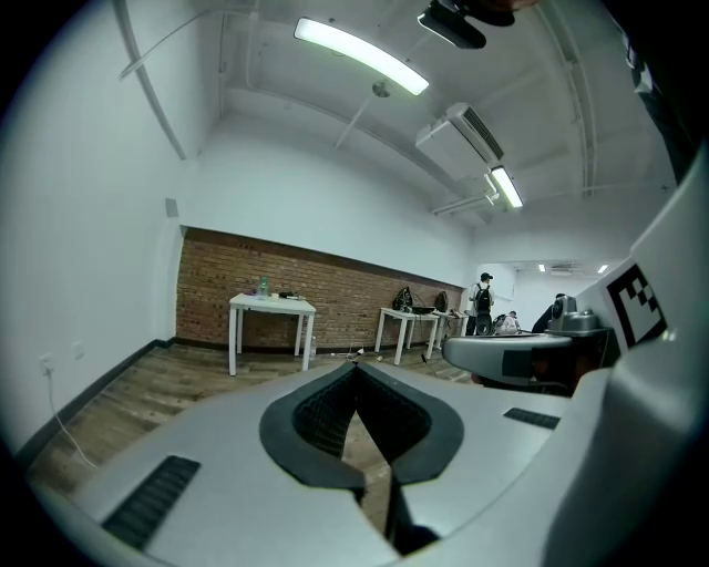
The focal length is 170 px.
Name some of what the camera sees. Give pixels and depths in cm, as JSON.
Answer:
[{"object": "white table", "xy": [270, 305], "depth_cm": 145.4}]

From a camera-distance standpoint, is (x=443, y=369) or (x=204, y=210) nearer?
(x=204, y=210)

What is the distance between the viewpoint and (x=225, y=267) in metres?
1.709

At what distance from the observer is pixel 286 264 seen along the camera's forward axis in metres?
2.033

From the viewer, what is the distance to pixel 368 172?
7.554 ft

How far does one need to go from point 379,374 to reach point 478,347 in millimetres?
73

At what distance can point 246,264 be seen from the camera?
182.0cm

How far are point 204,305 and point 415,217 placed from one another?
3428 mm

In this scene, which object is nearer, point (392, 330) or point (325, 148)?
point (325, 148)

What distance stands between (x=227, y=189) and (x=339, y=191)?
1.405 m

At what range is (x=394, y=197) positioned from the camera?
2.554 m

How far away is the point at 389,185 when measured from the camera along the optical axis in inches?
97.98

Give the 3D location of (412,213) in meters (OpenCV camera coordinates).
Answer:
(1.059, -1.227, 2.743)

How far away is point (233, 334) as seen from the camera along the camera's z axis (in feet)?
4.304

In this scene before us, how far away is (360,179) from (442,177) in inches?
55.47

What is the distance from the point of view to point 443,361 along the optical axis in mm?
2422

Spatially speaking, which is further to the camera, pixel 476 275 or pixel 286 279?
pixel 476 275

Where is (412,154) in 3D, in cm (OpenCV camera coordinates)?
(88.2, -188.3, 203.7)
